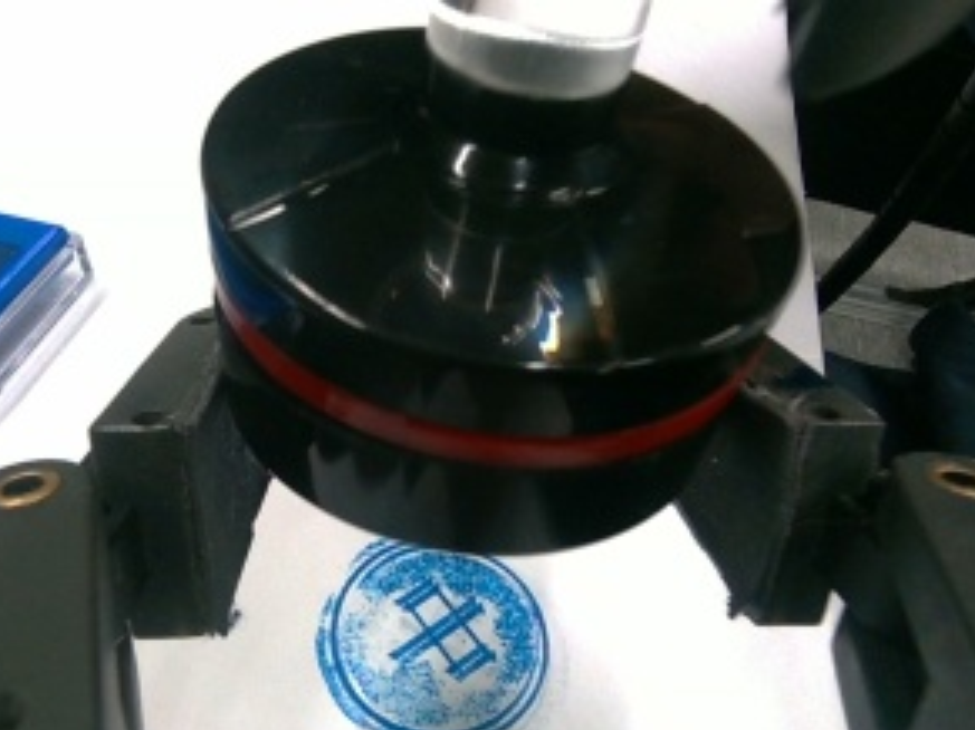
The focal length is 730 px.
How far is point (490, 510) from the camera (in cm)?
6.8
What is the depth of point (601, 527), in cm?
7.4
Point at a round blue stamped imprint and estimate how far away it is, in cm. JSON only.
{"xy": [430, 641], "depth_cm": 13.7}
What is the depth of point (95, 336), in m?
0.180
